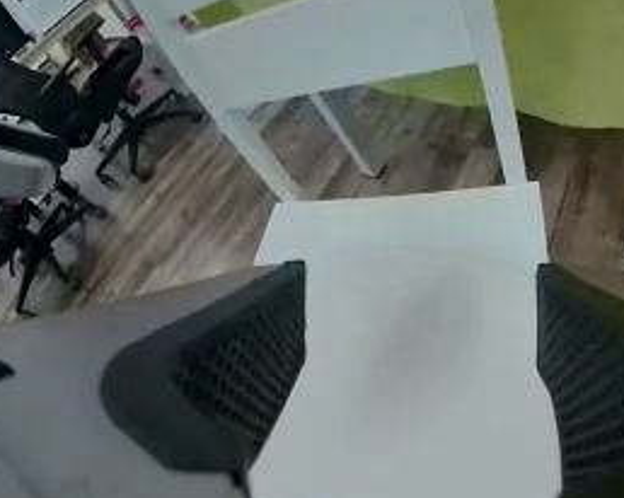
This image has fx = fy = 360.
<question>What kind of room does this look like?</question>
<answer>an office or workspace</answer>
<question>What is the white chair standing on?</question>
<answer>a wooden floor</answer>
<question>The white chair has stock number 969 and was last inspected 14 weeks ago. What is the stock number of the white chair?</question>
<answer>969</answer>
<question>Let me know the depth of the point near (x=412, y=407).</question>
<answer>It's roughly 36.2 centimeters from the lens.</answer>
<question>At what distance from the camera does the spot at (x=182, y=151) appear?</question>
<answer>Roughly 182.0 centimeters from the viewpoint.</answer>
<question>Between the point near (x=412, y=407) and the spot at (x=378, y=168), how far is it?</question>
<answer>It comes to 82.9 centimeters.</answer>
<question>In this picture, how far from the camera is the spot at (x=378, y=168)?</question>
<answer>108.4 centimeters.</answer>
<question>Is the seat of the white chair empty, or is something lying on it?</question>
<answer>The seat of the white chair is empty.</answer>
